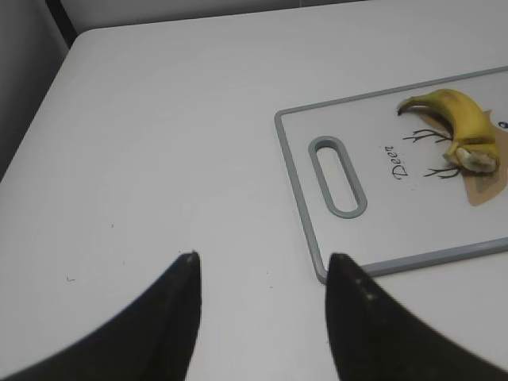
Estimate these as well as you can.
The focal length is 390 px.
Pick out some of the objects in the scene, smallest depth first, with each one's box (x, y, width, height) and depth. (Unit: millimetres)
- white cutting board: [276, 71, 232, 194]; 384 mm
- yellow banana: [398, 89, 101, 84]; 391 mm

